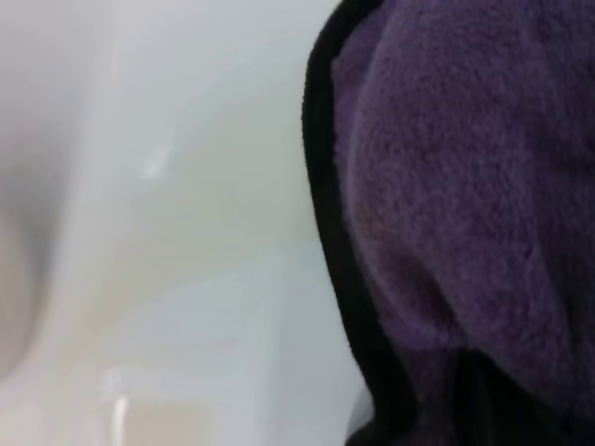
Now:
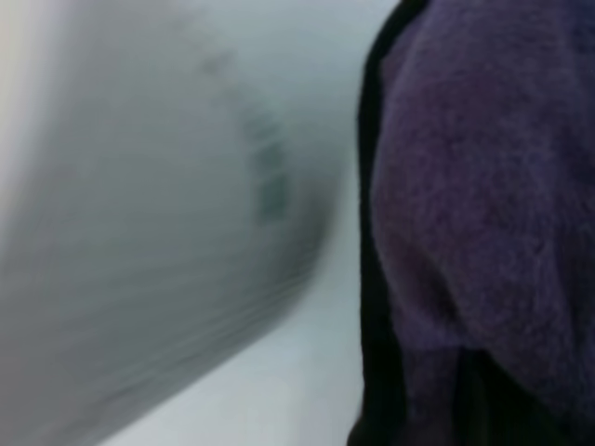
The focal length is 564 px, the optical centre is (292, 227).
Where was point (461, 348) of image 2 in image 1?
on the gripper
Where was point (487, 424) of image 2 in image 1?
on the gripper
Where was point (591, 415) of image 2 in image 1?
on the gripper
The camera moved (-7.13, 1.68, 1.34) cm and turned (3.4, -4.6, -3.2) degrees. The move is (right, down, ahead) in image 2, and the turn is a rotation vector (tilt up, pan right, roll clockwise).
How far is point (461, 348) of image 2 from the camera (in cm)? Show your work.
Same point in image 1: it moves with the camera, so can't triangulate
Depth ≈ 11.3 cm
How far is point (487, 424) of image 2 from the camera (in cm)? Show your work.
Same point in image 1: it moves with the camera, so can't triangulate
Depth ≈ 9.1 cm
